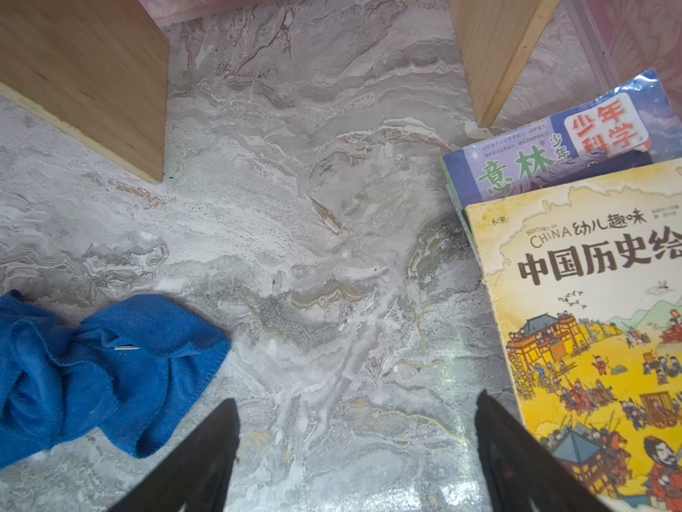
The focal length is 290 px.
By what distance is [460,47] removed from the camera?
0.335m

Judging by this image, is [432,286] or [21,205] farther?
[21,205]

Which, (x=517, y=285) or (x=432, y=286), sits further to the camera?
(x=432, y=286)

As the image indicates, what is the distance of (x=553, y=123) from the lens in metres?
0.261

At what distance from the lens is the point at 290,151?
34.8cm

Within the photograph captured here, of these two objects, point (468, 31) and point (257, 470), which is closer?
point (257, 470)

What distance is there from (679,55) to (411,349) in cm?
37.2

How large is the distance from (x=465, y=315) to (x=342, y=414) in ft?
0.490

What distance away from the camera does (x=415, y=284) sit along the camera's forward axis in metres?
0.293

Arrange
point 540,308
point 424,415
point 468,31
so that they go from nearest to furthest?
point 540,308 → point 424,415 → point 468,31

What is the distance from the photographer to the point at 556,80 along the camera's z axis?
12.53 inches

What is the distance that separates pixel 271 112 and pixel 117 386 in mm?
327

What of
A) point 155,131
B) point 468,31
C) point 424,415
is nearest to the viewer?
point 424,415

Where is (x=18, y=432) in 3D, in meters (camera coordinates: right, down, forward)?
(-0.309, 0.158, 0.291)

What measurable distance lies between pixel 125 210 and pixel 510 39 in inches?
17.22

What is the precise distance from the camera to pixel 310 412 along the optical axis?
27.9 centimetres

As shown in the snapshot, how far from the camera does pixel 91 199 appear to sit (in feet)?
1.211

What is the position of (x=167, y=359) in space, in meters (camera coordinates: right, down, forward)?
(-0.172, 0.096, 0.295)

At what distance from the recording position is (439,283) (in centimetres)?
29.0

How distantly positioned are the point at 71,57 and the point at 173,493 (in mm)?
348

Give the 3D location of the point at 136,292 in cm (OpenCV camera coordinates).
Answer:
(-23.0, 3.8, 33.4)

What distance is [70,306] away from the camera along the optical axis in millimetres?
340

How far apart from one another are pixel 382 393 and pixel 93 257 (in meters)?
0.360
